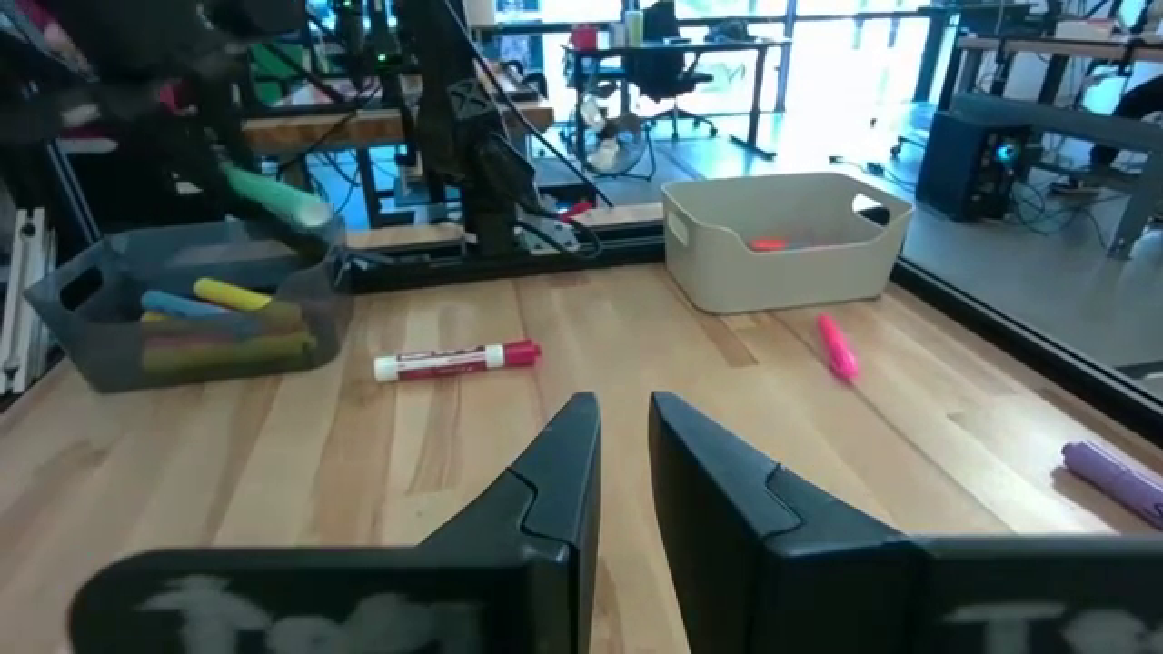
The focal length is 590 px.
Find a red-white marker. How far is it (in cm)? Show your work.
Location: (453, 364)
Opposite edges: (373, 370), (539, 351)
Size in the image = √((539 − 373)² + (370 − 351)²) = 167 px
Actual size ≈ 12.0 cm
Depth = focal length × actual size / size in the image = 590 × 12.0 / 167 = 42.4 cm
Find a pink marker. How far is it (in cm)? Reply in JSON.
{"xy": [836, 346], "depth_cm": 43.8}
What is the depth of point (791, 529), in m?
0.06
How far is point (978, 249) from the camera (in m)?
2.70
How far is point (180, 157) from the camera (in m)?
0.39
